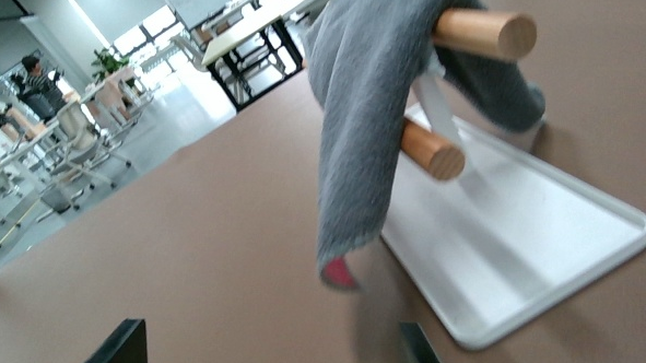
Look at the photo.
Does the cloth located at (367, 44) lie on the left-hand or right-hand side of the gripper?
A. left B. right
B
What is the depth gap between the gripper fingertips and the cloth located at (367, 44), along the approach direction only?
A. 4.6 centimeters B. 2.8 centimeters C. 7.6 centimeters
A
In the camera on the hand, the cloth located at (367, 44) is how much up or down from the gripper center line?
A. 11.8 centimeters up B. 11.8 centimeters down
A
